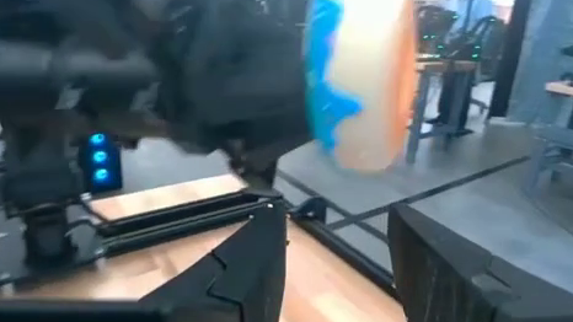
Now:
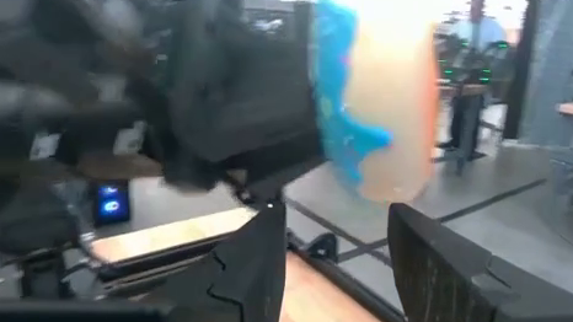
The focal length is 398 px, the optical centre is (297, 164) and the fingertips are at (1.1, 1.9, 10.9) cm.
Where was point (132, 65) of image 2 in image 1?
[157, 33]
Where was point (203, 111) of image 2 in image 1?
[211, 78]
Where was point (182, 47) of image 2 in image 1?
[200, 23]
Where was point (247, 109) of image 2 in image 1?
[248, 81]
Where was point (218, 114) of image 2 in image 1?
[223, 83]
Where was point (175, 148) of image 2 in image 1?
[183, 110]
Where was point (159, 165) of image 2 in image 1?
[167, 125]
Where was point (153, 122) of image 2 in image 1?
[166, 85]
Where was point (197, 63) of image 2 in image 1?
[210, 37]
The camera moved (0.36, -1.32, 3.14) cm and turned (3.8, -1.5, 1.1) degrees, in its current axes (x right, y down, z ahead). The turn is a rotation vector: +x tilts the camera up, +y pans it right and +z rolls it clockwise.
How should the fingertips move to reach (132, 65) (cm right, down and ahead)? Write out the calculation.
In image 1: (157, 33)
Lens distortion: small
Without the rotation = (157, 33) rotated by (-3.8, 1.5, -1.1) degrees = (169, 65)
Shift in x = 169 − 132 = 37 px
Pixels from centre = 169 − 297 = -128 px
Depth = (focal length × move right − pixels from centre × move ahead) ÷ shift = (398 × 0.36 − (-128) × 3.14) ÷ 37 = (143.28 − (-401.92)) ÷ 37 = 545.2 ÷ 37 = 14.7 cm
Right of the camera = (x − centre x) × depth ÷ focal length = (132 − 297) × 14.7 ÷ 398 = -6.1 cm
Down from the camera = (y − centre y) × depth ÷ focal length = (65 − 164) × 14.7 ÷ 398 = -3.7 cm
Offset = (right, down, depth) − fingertips = (-6.1, -3.7, 14.7) − (1.1, 1.9, 10.9) = (-7.2, -5.6, 3.8) cm
Between the fingers? no
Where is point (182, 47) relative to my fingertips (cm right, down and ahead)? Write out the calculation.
In image 1: (200, 23)
Lens distortion: small
Without the rotation = (200, 23) rotated by (-3.8, 1.5, -1.1) degrees = (210, 55)
Shift in x = 210 − 182 = 28 px
Pixels from centre = 210 − 297 = -87 px
Depth = (focal length × move right − pixels from centre × move ahead) ÷ shift = (398 × 0.36 − (-87) × 3.14) ÷ 28 = (143.28 − (-273.18)) ÷ 28 = 416.46 ÷ 28 = 14.9 cm
Right of the camera = (x − centre x) × depth ÷ focal length = (182 − 297) × 14.9 ÷ 398 = -4.3 cm
Down from the camera = (y − centre y) × depth ÷ focal length = (47 − 164) × 14.9 ÷ 398 = -4.4 cm
Offset = (right, down, depth) − fingertips = (-4.3, -4.4, 14.9) − (1.1, 1.9, 10.9) = (-5.4, -6.3, 4.0) cm
Between the fingers? no
